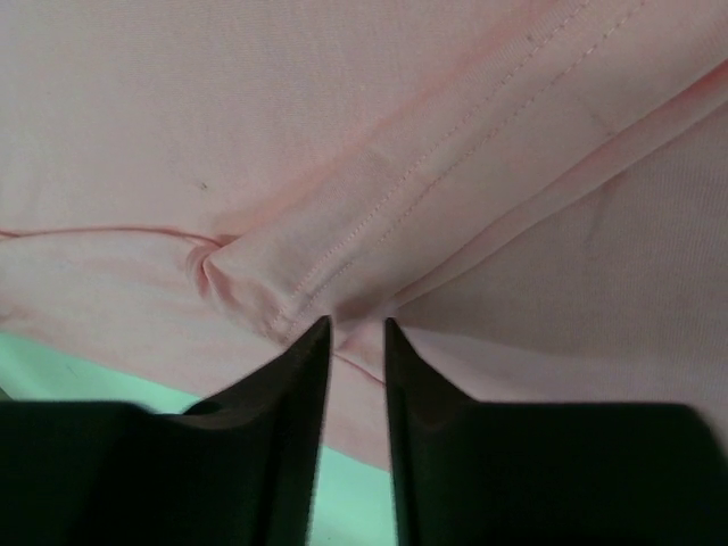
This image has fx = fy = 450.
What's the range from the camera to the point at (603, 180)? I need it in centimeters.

10.0 centimetres

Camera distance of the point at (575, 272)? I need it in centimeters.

11.6 centimetres

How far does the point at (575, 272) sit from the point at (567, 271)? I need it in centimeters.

0.2 centimetres

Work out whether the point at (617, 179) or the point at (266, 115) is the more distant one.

The point at (266, 115)

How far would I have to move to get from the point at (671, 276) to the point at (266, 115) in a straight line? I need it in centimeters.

11.7 centimetres

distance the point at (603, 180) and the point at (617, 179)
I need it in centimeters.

0.3 centimetres

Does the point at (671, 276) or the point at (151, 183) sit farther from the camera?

The point at (151, 183)

